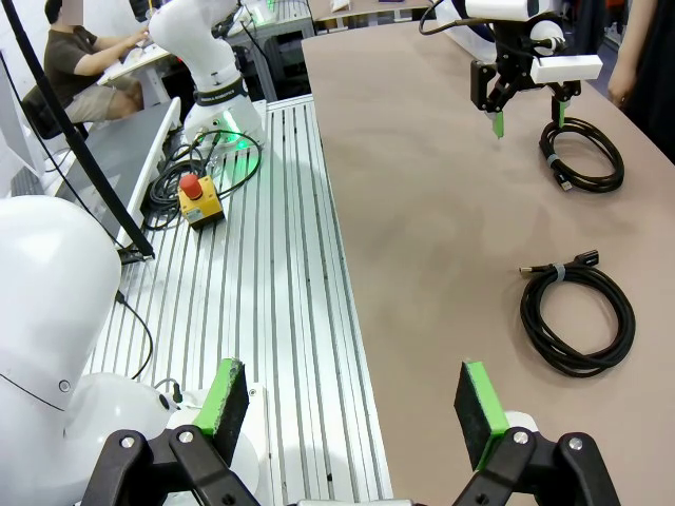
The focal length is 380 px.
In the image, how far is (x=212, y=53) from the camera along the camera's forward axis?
29.10 inches

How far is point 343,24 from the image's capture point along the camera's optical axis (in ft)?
6.071

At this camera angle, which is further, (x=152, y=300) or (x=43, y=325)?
(x=152, y=300)

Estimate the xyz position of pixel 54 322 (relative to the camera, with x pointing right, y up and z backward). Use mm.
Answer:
(-163, -35, -174)

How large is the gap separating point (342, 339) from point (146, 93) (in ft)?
7.832

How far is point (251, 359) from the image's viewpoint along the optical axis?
0.544m

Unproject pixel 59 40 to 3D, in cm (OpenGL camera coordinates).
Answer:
(-150.9, 119.7, -139.0)

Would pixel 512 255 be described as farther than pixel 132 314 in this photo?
No

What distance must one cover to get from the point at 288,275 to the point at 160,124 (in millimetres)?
671

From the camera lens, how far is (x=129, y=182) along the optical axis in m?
0.796

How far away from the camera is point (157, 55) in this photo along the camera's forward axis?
5.159 feet

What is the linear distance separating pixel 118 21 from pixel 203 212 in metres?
2.730

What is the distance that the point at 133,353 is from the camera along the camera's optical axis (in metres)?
0.580

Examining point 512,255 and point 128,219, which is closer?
point 512,255

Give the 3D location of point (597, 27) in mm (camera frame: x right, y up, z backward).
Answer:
(2134, 1927, -2161)

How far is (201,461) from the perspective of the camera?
8.1 cm

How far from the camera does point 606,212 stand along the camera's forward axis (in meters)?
0.423

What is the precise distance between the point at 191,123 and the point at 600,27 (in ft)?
10.683

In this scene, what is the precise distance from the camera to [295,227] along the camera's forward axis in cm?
69.6

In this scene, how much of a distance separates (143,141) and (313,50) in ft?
1.695

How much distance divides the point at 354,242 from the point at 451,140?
0.247 m

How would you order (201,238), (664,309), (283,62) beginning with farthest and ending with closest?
(283,62)
(201,238)
(664,309)

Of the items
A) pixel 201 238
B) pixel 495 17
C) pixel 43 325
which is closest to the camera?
pixel 43 325
